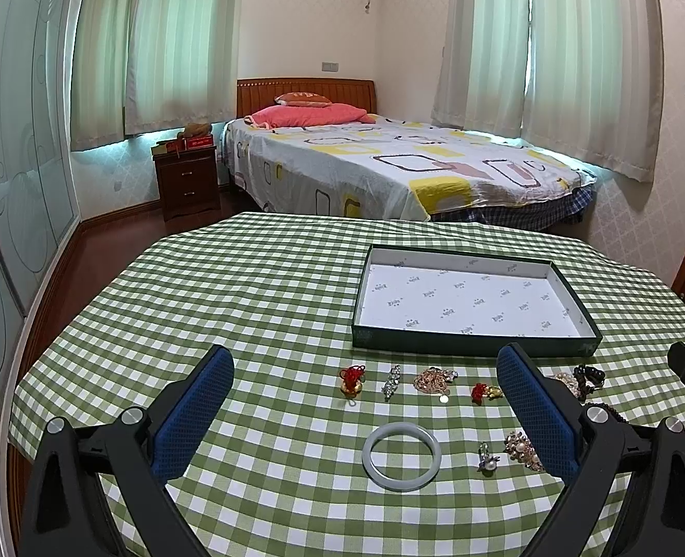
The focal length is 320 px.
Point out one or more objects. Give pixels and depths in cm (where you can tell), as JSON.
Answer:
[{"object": "silver rhinestone clip", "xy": [391, 381], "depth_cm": 32.1}, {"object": "gold bell", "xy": [351, 380], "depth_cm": 31.4}, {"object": "pale grey-white jade bangle", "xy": [401, 450]}, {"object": "red-and-gold charm", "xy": [484, 392], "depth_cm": 30.0}, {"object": "green-and-white checked tablecloth", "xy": [263, 297], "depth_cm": 46.1}, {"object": "tangled gold chain", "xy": [433, 380]}]

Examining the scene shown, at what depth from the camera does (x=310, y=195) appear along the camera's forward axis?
115.5 cm

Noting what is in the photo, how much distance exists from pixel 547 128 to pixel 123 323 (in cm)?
209.8

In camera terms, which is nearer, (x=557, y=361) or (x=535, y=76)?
(x=557, y=361)

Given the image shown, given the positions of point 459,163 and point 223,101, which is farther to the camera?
point 223,101

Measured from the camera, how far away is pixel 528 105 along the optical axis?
1.542m

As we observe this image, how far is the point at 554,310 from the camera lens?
0.418 m

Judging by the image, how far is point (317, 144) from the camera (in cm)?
125.2

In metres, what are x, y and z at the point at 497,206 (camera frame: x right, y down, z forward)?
(0.502, -0.231, 0.930)

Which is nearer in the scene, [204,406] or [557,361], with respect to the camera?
[204,406]

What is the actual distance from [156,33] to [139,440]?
2638 mm

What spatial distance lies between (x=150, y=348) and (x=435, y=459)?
35.7cm

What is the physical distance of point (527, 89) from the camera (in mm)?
1507

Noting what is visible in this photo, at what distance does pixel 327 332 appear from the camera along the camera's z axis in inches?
15.79

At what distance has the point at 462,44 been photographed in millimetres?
1696

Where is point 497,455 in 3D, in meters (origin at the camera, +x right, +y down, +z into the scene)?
(0.141, 0.169, 0.239)

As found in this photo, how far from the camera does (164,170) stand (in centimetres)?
185.7

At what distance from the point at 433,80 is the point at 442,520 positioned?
107.58 inches
